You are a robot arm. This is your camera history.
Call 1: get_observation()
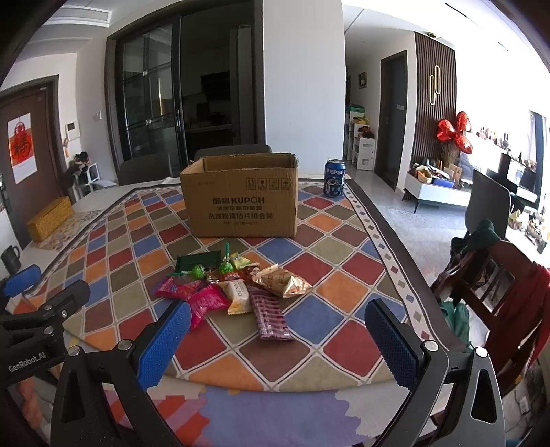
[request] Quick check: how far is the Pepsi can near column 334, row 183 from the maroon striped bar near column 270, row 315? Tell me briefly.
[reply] 45.1 centimeters
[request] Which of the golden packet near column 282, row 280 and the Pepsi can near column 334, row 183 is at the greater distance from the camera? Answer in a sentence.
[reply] The Pepsi can is deeper.
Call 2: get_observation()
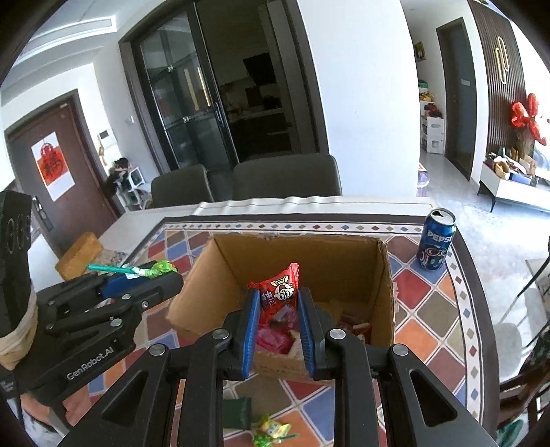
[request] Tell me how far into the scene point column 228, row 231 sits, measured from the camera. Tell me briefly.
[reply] 58.0 centimeters.
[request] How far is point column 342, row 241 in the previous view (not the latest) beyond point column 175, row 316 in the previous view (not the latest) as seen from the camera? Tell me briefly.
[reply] About 34.6 centimeters further away.
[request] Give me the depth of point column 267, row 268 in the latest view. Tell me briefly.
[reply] Depth: 30.9 centimeters.
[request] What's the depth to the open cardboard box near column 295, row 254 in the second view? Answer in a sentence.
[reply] The camera is 27.4 centimeters from the open cardboard box near column 295, row 254 in the second view.
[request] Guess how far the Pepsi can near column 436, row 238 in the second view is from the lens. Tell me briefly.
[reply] 28.4 centimeters from the camera.
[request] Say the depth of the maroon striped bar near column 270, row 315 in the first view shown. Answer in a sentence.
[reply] I'd say 27.0 centimeters.
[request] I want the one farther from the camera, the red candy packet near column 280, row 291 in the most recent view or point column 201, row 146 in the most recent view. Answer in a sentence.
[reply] Point column 201, row 146 in the most recent view is more distant.
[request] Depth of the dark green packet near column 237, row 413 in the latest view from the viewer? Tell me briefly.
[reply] Around 21.4 centimeters.
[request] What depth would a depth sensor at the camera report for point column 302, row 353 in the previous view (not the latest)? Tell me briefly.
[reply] Close to 22.9 centimeters.
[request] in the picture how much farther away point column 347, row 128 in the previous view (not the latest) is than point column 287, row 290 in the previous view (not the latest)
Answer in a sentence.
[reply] Depth difference is 327.5 centimeters.
